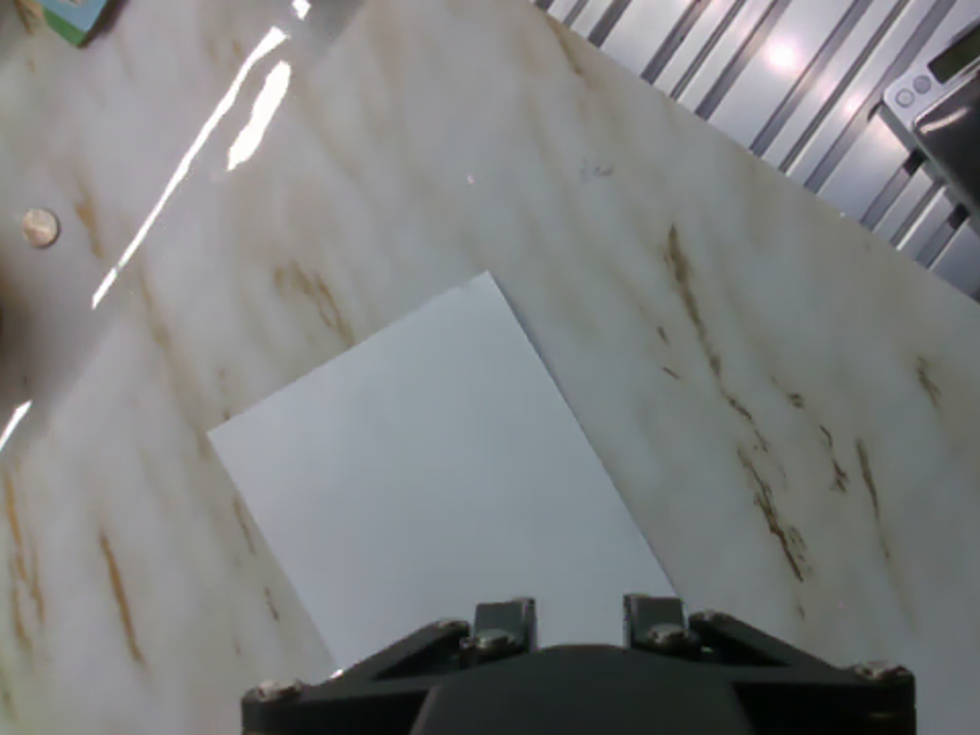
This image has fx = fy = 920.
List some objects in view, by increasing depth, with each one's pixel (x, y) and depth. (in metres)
- white paper sheet: [435, 466]; 0.576 m
- silver coin: [39, 225]; 0.594 m

